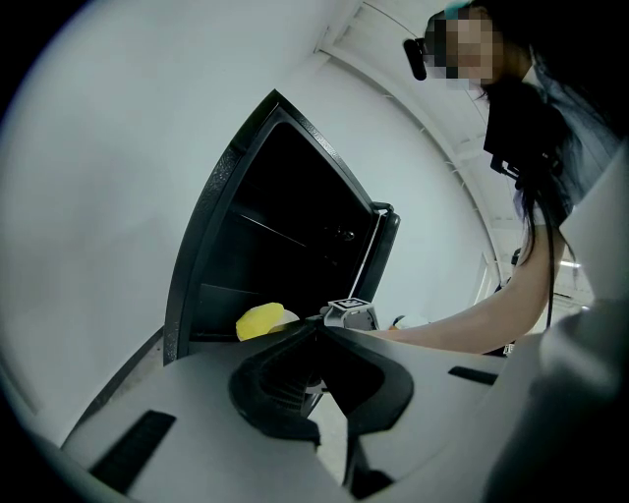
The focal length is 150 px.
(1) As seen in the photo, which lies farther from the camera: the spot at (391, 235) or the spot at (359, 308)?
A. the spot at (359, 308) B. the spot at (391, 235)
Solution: B
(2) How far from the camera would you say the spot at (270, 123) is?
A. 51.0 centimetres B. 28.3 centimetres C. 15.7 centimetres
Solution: C
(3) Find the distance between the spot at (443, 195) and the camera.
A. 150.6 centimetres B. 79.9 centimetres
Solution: A
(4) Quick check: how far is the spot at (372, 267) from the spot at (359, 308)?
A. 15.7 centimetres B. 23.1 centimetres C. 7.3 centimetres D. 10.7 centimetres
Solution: A
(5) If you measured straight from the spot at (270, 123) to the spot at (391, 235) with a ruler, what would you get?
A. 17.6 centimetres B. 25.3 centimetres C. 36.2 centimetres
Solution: C
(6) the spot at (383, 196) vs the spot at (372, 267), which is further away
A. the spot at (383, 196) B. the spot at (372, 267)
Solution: A
